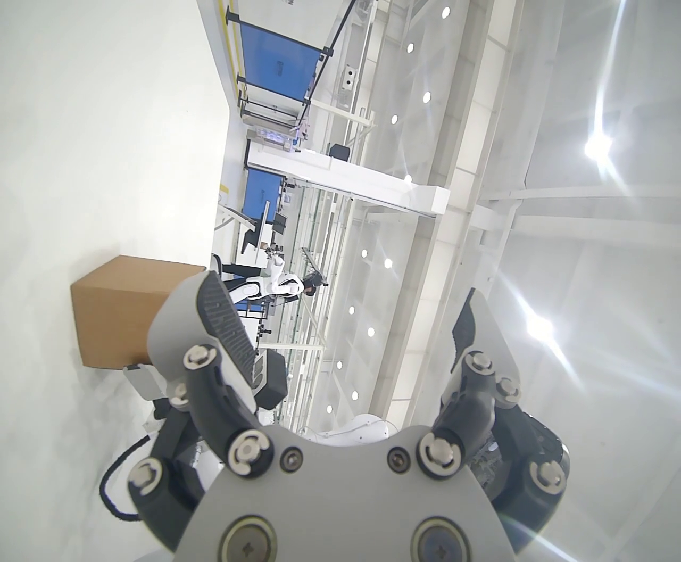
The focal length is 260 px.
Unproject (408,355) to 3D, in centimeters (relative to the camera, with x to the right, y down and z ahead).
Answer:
(129.4, 156.9, 535.5)

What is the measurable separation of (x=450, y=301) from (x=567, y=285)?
200.4 centimetres

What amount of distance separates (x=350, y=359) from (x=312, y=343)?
3.662ft

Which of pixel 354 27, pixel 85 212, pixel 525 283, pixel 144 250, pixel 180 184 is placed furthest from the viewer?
pixel 354 27

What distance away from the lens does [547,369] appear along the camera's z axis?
3.882 m

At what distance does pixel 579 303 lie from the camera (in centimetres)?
336.1

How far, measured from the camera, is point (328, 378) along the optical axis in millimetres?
7068

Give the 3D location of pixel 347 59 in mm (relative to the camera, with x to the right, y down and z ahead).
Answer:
(-2, -4781, 5273)

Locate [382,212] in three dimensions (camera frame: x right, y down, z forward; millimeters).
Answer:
(850, -1662, 6130)

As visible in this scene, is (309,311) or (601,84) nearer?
(601,84)

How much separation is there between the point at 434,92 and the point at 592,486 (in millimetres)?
6973

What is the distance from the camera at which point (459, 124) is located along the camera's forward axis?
461.1 centimetres

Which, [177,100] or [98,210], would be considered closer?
[98,210]

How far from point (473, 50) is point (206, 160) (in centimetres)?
606.0

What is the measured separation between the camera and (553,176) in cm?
367.4

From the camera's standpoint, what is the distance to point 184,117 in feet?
1.148

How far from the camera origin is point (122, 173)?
22.4 centimetres

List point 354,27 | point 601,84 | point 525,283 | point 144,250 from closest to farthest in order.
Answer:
point 144,250 → point 601,84 → point 525,283 → point 354,27

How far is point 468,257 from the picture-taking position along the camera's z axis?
4974mm

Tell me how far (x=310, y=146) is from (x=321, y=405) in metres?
6.652

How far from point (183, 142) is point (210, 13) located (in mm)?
2866

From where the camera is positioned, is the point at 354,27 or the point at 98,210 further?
the point at 354,27

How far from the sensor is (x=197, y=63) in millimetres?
348
